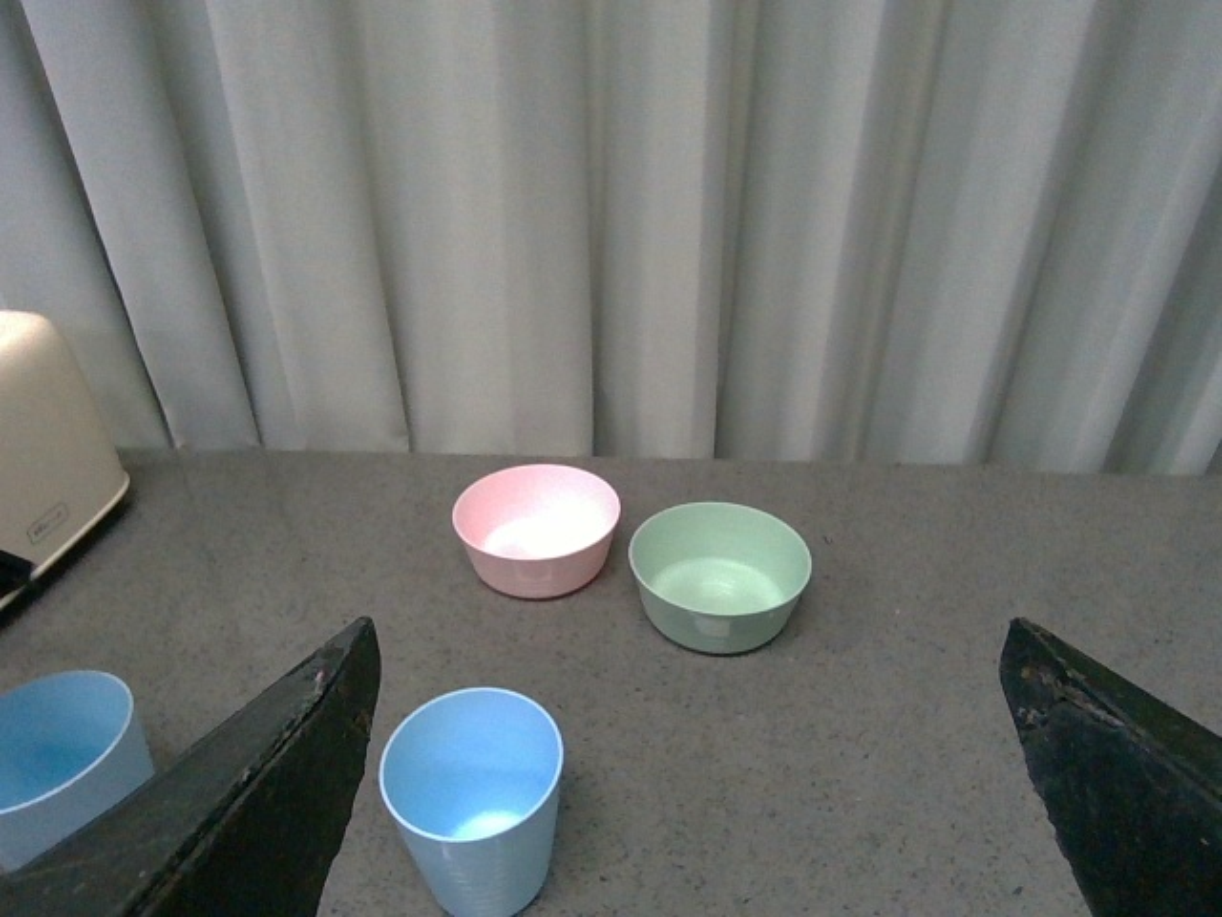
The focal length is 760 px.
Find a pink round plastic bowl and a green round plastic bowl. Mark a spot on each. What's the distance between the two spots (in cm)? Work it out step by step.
Pink round plastic bowl: pixel (531, 524), depth ≈ 60.1 cm
Green round plastic bowl: pixel (718, 568), depth ≈ 55.1 cm
Offset across the image ≈ 14.3 cm
Depth offset = 60.1 - 55.1 = 5.0 cm
Distance = √(offset across the image² + depth offset²) = √(14.3² + 5.0²) = 15.1 cm
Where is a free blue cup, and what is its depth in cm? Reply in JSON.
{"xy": [468, 774], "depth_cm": 37.1}
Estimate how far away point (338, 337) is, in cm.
64.8
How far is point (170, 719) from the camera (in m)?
0.445
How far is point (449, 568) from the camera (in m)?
0.564
